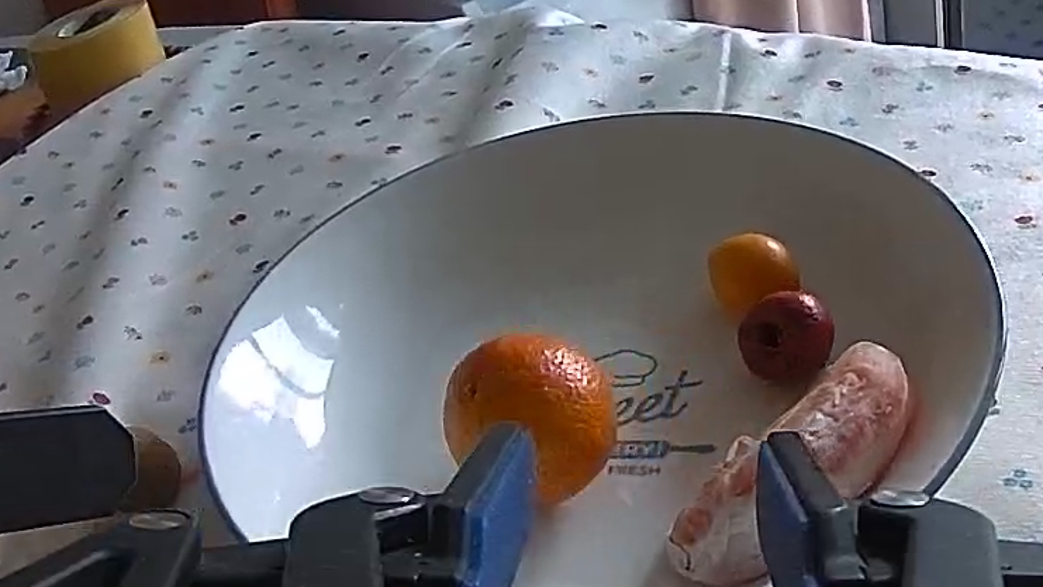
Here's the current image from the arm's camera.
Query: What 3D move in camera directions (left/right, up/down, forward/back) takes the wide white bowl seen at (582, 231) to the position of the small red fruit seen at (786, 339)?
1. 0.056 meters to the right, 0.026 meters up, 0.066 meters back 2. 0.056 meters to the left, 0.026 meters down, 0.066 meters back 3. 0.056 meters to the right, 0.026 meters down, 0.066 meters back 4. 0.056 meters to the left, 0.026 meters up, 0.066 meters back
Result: 3
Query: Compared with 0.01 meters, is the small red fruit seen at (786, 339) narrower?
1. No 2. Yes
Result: 1
